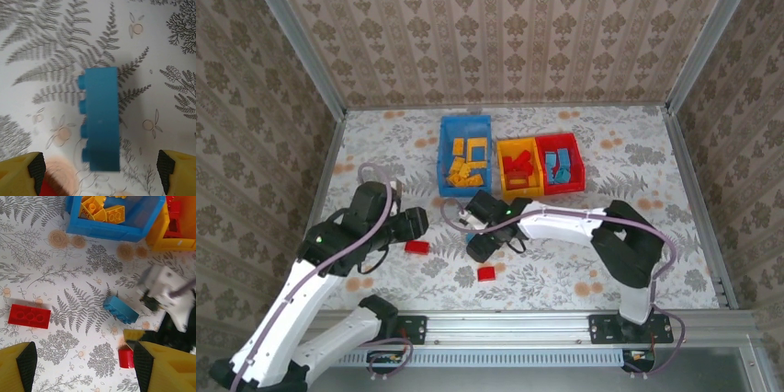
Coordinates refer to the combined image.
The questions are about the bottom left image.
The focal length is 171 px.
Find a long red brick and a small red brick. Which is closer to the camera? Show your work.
Long red brick: at (28, 316), depth ≈ 27.9 cm
Small red brick: at (126, 358), depth ≈ 31.7 cm
Comparison: 27.9 < 31.7
Answer: long red brick
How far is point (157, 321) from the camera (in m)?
0.37
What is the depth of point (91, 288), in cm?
33.9
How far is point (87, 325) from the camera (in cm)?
32.4
